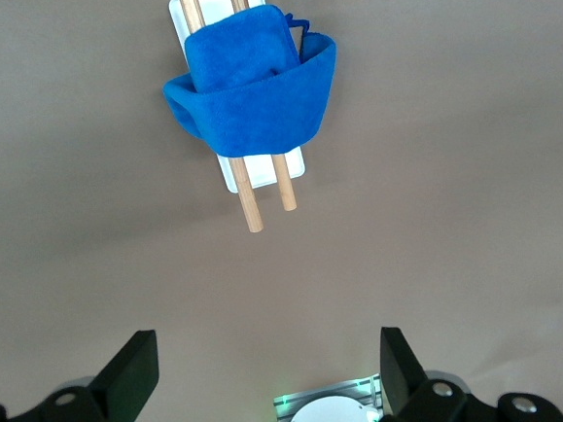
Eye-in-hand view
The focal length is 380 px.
the towel at 249,90 above/below tool axis (wrist cam) (centimetres; count down as positive) = -13.7
the towel at 249,90 side-to-side offset relative to the gripper (centimetres; use signs: + is left) = 3.0
TCP approach offset of the rack at 243,181 (centimetres) = 21.2
the rack at 243,181 left-right relation to gripper = left
fingertips to the towel at 249,90 along approach axis (centimetres) = 18.2
